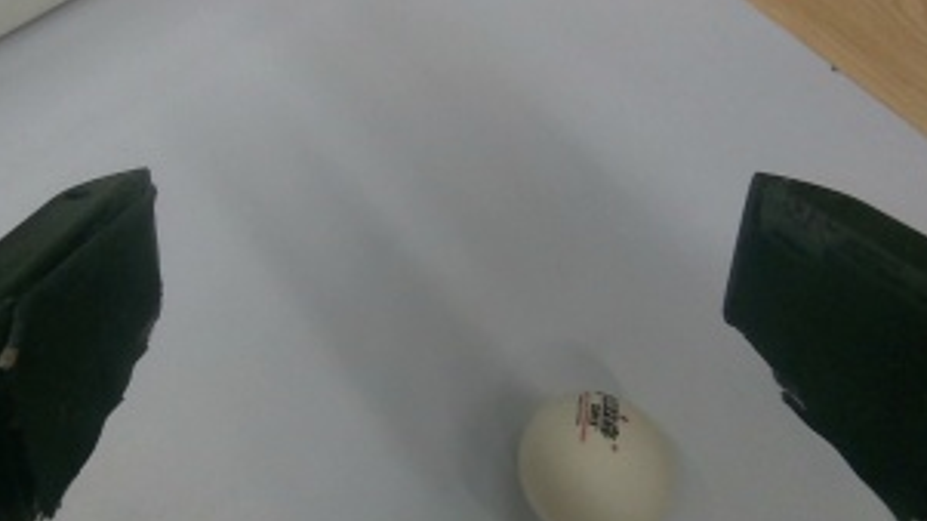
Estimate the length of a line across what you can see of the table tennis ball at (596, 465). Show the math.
Physical span ≈ 4.0 cm
Opposite edges: (518, 465), (672, 465)
Span in pixels = 672 − 518 = 154 px
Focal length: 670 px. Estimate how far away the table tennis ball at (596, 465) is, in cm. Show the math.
Distance = focal length × physical span / span in pixels = 670 × 4.0 / 154 = 17.4 cm
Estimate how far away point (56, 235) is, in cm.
6.7
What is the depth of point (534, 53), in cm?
27.0
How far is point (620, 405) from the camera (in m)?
0.181
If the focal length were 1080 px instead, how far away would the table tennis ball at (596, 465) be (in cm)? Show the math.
Distance = focal length × physical span / span in pixels = 1080 × 4.0 / 154 = 28.1 cm
